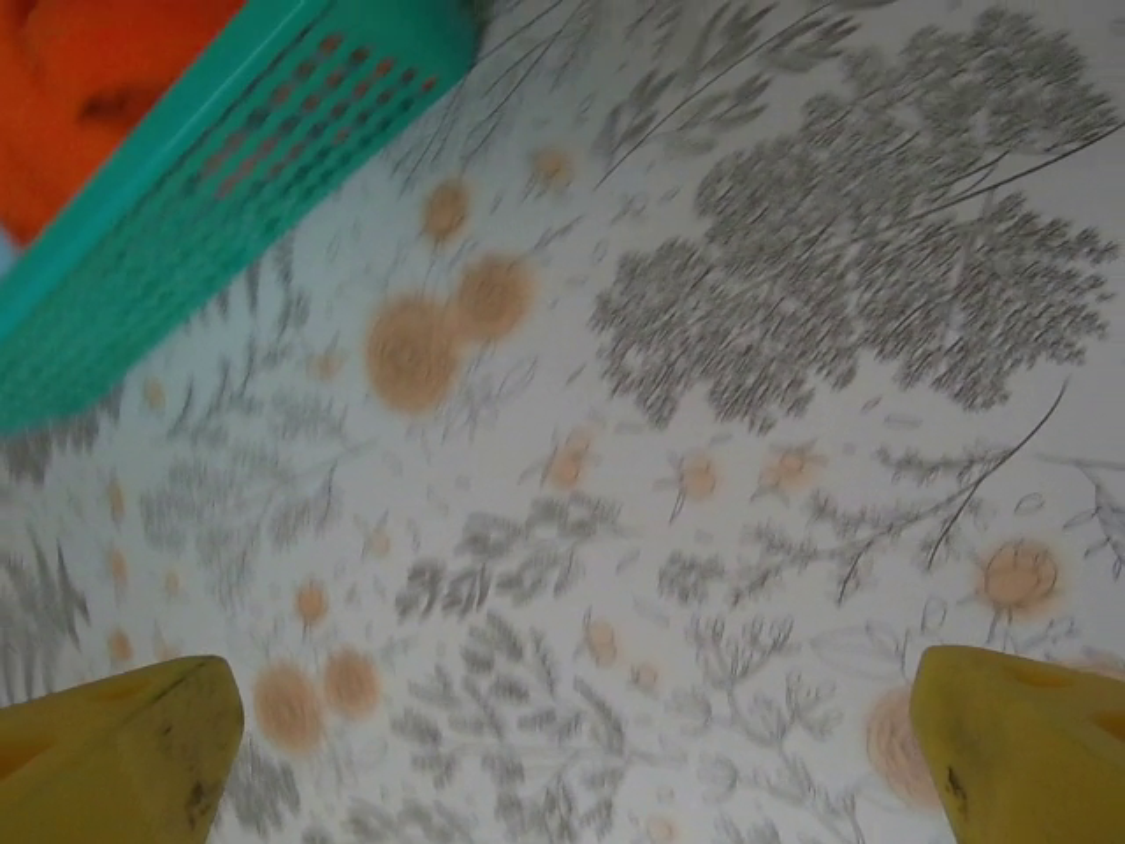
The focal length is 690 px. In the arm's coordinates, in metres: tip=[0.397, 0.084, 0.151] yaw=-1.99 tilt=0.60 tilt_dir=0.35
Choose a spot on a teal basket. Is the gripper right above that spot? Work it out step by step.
Teal basket: pixel (306, 83)
Going straight down, the gripper lands at: (756, 524)
Error right in the picture ~ -0.111 m
Error up in the picture ~ 0.131 m
Picture right, in the arm's axes = (cos(yaw), sin(yaw)) = (cos(-1.99), sin(-1.99)) = (-0.407, -0.913)
Picture up, in the arm's axes = (-sin(yaw), cos(yaw)) = (0.913, -0.407)
Move = error right * picture right + error up * picture up = -0.111 * (-0.407, -0.913) + 0.131 * (0.913, -0.407) = (0.165, 0.048) m
Target = tip + move = (0.397, 0.084) + (0.165, 0.048) = (0.562, 0.132) m
Distance to move = sqrt(0.165**2 + 0.048**2) = 0.172 m
Lined up (within 0.02 m)? 0.172 >= 0.02, so no
